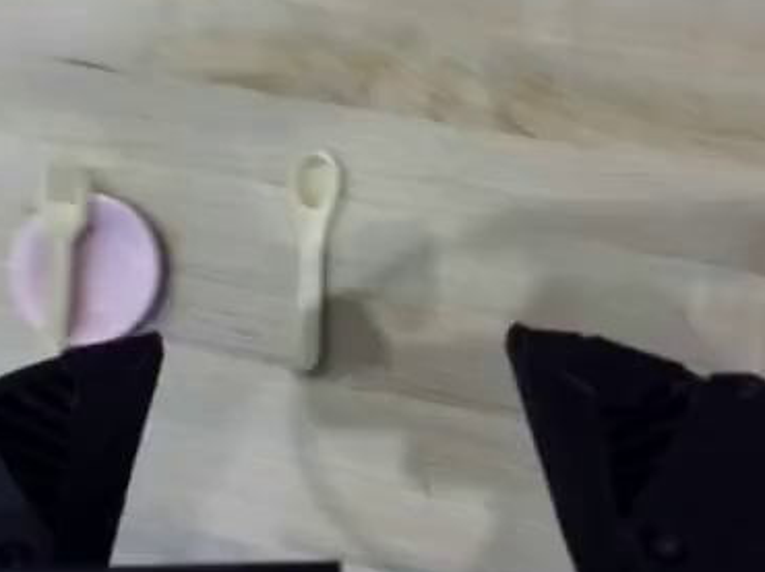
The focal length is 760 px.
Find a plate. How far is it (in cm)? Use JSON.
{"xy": [87, 267], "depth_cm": 39.5}
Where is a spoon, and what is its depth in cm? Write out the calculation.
Location: (313, 252)
Endpoints: (320, 151), (320, 370)
Span in pixels = 370 − 151 = 219 px
True span ≈ 11.1 cm
Distance = focal length × true span / span in pixels = 760 × 11.1 / 219 = 38.5 cm
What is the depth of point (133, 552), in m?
0.398
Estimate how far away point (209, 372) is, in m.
0.391
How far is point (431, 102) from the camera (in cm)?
37.4
